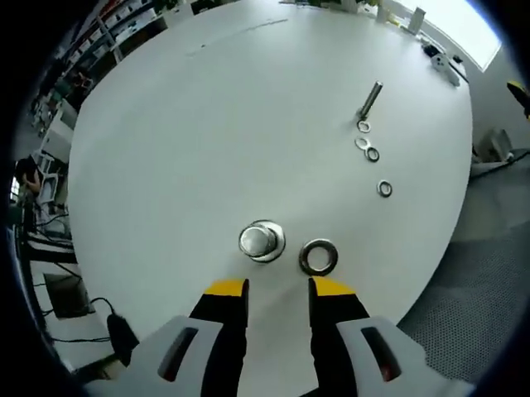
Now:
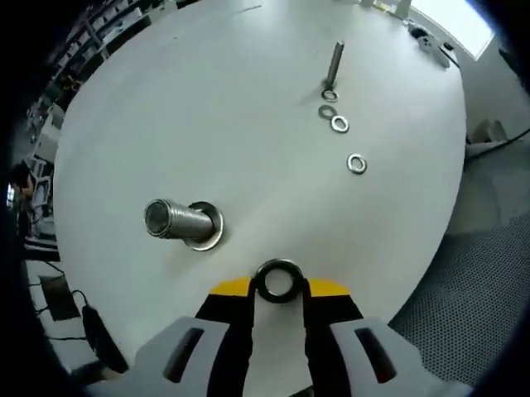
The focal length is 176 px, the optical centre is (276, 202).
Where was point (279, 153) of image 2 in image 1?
[325, 178]
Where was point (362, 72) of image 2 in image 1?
[387, 100]
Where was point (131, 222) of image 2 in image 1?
[178, 233]
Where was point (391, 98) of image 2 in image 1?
[410, 126]
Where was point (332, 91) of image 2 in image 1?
[365, 121]
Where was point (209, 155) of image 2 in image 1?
[264, 175]
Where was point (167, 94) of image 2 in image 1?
[209, 107]
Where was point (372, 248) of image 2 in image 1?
[393, 256]
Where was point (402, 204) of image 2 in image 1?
[417, 221]
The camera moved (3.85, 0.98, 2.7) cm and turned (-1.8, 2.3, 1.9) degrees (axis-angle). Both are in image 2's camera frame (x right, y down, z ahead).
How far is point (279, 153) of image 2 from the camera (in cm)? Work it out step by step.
Same point in image 1: (325, 178)
Lens distortion: small
Without the rotation = (325, 178) rotated by (1.8, -2.3, -1.9) degrees = (317, 171)
Disparity in x = 317 - 279 = 38 px
Pixels from centre = 317 - 276 = 41 px
Depth = (focal length × move right - pixels from centre × move ahead) / disparity = (176 × 3.85 - 41 × 2.7) / 38 = (677.6 - 110.7) / 38 = 566.9 / 38 = 14.9 cm
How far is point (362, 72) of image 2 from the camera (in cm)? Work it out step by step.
Same point in image 1: (387, 100)
Lens distortion: too large to triangulate
Depth by eye ≈ 16.8 cm
